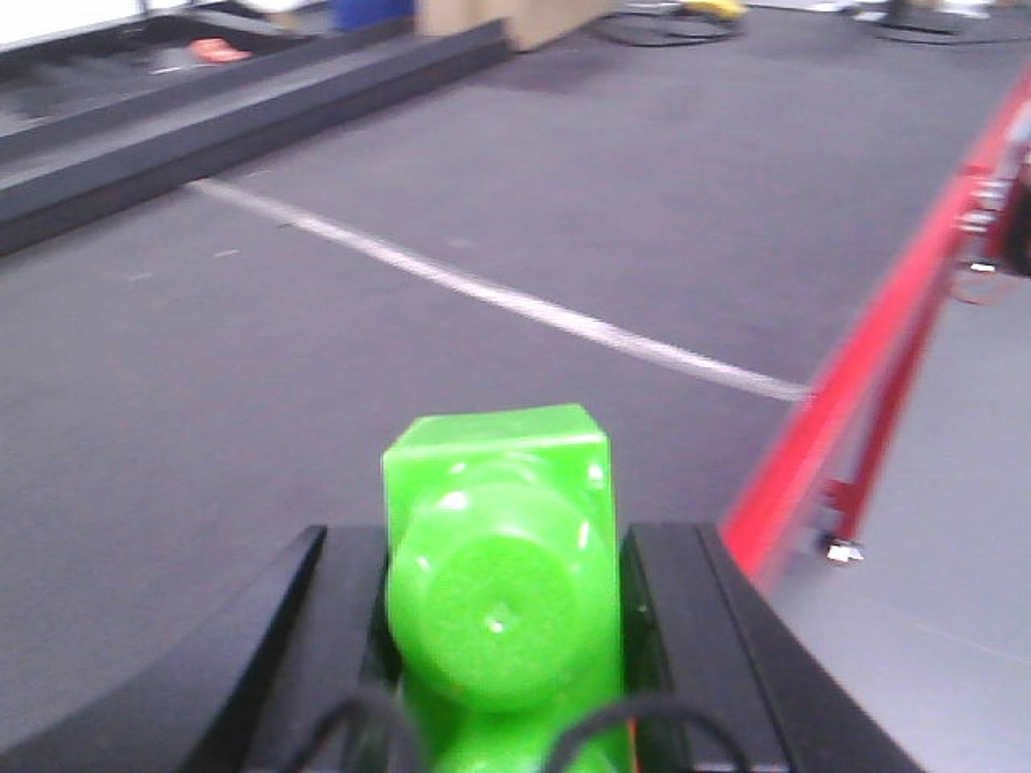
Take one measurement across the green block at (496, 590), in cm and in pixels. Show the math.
Physical size ≈ 3.0 cm
Opposite edges: (385, 595), (621, 585)
Size in pixels = sqrt((621 - 385)^2 + (595 - 585)^2) = 236 px
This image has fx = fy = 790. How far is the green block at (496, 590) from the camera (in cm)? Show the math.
Depth = focal length * physical size / size in pixels = 790 * 3.0 / 236 = 10.0 cm
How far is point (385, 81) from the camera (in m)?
1.356
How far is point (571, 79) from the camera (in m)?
1.457
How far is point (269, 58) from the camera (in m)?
1.594
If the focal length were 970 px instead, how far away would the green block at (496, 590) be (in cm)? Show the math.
Depth = focal length * physical size / size in pixels = 970 * 3.0 / 236 = 12.3 cm
